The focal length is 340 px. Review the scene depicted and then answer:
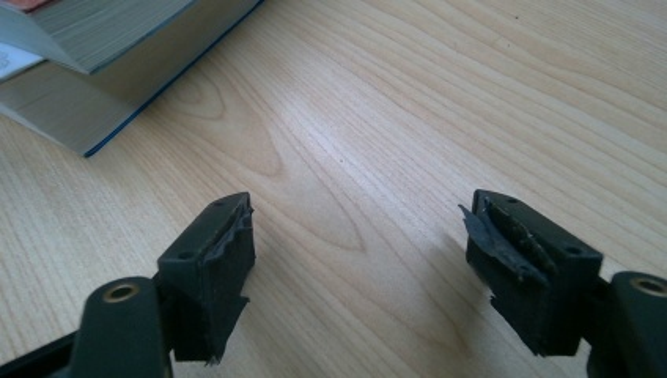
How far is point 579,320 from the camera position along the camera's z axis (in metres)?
0.062

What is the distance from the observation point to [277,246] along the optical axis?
108 mm

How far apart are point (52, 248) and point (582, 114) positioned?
0.196m

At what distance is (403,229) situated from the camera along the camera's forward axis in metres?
0.110

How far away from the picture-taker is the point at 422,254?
0.106 metres

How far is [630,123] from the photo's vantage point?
0.435 ft

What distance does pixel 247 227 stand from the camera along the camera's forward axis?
0.085 metres

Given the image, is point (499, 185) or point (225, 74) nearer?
point (499, 185)

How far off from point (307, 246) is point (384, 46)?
102 mm

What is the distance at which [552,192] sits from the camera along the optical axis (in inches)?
4.61

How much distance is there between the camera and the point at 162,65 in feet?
0.449

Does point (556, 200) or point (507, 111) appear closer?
point (556, 200)

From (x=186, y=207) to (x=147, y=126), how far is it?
42mm

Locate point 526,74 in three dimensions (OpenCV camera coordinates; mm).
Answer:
(83, -49, 147)

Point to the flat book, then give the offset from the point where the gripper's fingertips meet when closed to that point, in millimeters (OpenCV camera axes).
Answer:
(101,63), offset (-80, -45, -8)

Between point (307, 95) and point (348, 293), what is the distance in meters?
0.082

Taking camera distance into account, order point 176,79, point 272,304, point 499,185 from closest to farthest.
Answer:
point 272,304 → point 499,185 → point 176,79

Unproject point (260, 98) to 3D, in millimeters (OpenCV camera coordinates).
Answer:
(-30, -37, 140)
